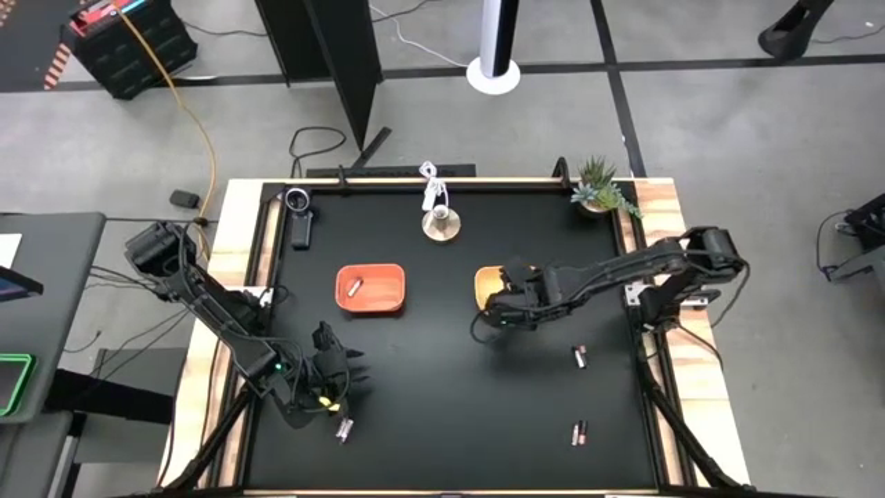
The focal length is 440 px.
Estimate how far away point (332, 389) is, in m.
0.866
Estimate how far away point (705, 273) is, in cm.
65.7
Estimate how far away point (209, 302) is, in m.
0.698
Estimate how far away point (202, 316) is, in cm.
69.7
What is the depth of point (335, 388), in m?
0.862
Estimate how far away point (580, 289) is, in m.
0.717
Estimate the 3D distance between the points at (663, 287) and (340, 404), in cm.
66.1
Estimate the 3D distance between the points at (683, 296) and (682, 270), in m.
0.179
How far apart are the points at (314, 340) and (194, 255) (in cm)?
30.0
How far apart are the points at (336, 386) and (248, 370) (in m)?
0.179
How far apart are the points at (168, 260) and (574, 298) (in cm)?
66.2
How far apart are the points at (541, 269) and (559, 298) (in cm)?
21.2
